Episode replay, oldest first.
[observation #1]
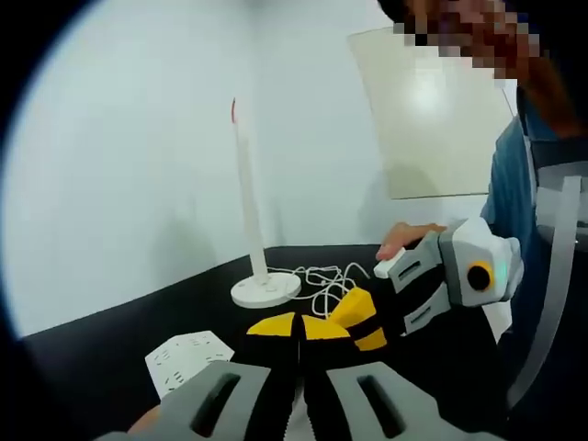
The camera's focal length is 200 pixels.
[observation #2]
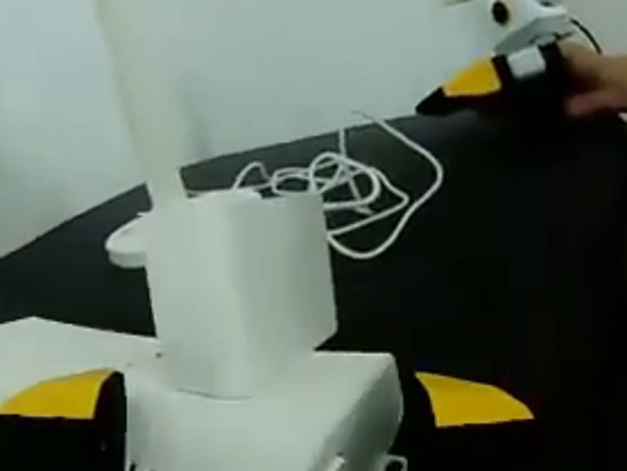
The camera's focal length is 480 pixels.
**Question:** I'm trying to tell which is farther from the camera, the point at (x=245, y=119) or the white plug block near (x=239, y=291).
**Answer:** the point at (x=245, y=119)

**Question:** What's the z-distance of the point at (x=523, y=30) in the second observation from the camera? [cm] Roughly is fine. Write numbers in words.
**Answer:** thirty-nine centimetres

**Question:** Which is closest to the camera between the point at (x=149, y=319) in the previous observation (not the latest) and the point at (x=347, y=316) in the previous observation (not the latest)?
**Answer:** the point at (x=347, y=316) in the previous observation (not the latest)

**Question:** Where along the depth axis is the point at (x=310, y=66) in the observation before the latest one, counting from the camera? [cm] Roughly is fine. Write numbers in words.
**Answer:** sixty-four centimetres

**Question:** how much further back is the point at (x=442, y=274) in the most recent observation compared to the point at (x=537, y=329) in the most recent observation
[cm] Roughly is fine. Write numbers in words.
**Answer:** seven centimetres

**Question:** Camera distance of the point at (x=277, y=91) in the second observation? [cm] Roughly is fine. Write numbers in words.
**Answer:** seventy-seven centimetres

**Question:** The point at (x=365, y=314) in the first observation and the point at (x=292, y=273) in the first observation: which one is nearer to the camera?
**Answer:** the point at (x=365, y=314) in the first observation

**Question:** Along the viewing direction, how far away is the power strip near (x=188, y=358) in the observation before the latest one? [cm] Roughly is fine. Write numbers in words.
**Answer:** fourteen centimetres

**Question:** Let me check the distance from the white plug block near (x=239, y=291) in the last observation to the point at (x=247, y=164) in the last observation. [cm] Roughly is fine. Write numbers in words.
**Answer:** fifty-nine centimetres

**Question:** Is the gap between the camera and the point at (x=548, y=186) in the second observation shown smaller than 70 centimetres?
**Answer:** yep

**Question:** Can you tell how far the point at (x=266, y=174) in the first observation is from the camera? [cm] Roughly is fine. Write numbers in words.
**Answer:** eighty-seven centimetres

